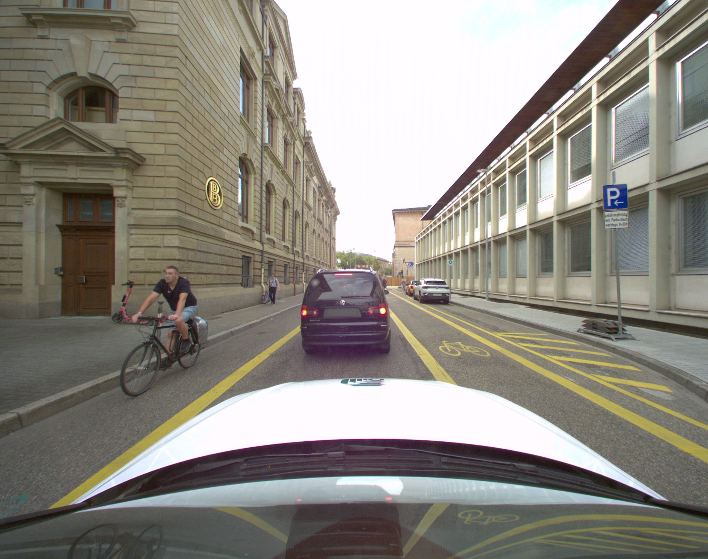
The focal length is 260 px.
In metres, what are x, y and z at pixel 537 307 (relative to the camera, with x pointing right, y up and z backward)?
(8.78, -1.44, -13.02)

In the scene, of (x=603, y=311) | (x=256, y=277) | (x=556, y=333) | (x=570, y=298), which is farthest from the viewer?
(x=256, y=277)

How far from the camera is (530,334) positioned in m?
7.64

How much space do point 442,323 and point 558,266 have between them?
6631 millimetres

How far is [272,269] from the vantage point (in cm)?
1766

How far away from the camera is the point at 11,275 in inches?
314

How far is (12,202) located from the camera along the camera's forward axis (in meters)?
8.04

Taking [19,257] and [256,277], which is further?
[256,277]

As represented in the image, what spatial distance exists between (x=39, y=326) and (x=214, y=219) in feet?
18.5

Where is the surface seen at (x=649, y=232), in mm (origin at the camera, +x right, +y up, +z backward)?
(8528, 1313, -7765)

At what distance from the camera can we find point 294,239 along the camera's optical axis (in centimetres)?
2479

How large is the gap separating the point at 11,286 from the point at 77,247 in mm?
1936

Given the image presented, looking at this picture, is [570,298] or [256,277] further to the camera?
[256,277]

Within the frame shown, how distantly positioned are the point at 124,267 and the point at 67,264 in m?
2.32

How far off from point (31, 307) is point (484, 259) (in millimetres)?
22178

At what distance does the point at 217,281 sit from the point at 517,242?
50.9 ft

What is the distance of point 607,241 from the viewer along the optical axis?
31.1 feet

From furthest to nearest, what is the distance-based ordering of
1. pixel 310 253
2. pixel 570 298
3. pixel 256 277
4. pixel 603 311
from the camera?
pixel 310 253 → pixel 256 277 → pixel 570 298 → pixel 603 311

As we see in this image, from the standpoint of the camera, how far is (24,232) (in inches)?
316

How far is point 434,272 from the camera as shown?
32.9 m

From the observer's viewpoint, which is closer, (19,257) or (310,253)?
(19,257)

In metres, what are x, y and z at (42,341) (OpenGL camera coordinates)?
(-6.72, -1.33, -5.63)

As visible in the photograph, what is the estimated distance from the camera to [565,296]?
11.4 meters
